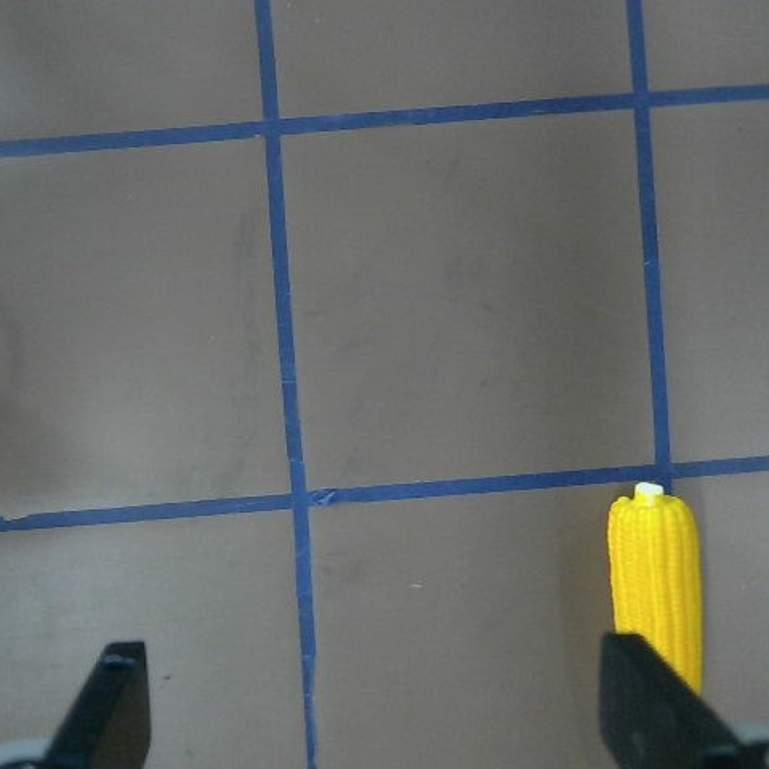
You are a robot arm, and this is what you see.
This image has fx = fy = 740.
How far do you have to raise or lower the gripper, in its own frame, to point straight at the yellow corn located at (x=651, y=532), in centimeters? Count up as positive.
-5.8
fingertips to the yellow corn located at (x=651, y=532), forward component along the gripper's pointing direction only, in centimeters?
27.7
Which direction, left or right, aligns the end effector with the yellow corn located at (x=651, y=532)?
right
